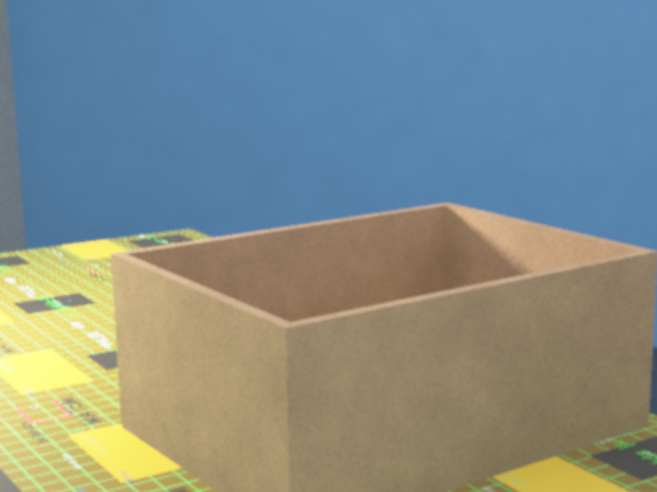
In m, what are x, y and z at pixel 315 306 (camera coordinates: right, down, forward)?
(-0.014, 0.062, 1.259)

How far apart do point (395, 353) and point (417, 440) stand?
81 millimetres

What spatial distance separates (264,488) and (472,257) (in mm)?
451

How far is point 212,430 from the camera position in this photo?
100.9 cm

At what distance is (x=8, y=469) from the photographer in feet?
3.529

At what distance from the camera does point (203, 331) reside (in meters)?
0.997

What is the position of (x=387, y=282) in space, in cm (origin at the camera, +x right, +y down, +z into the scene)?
(6.3, 3.9, 130.7)

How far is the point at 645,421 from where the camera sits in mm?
1140

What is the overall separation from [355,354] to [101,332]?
24.42 inches

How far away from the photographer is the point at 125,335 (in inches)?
44.48

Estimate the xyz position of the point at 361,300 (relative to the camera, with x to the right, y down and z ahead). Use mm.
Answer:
(34, 57, 1291)

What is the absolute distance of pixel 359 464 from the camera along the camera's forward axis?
95.0cm

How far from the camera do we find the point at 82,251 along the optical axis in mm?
1904

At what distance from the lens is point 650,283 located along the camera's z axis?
3.636 feet

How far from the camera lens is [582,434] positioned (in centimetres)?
109.2
